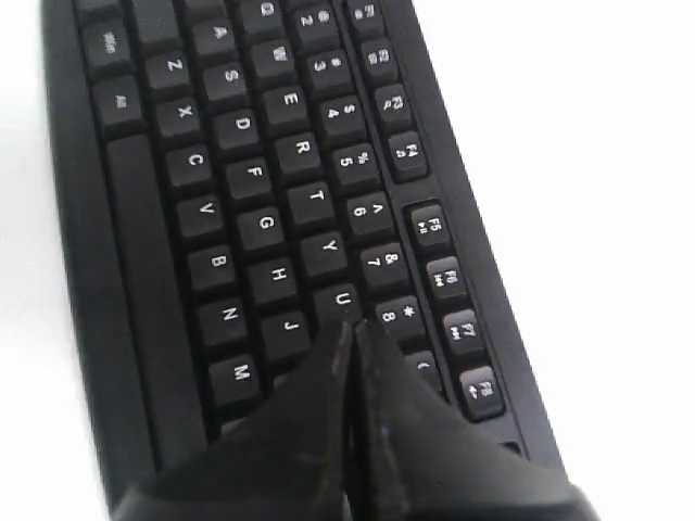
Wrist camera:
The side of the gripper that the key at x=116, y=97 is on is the left.
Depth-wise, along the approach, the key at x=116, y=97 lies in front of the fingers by 4.0 inches.
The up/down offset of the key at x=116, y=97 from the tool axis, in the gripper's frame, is 2.1 inches up.
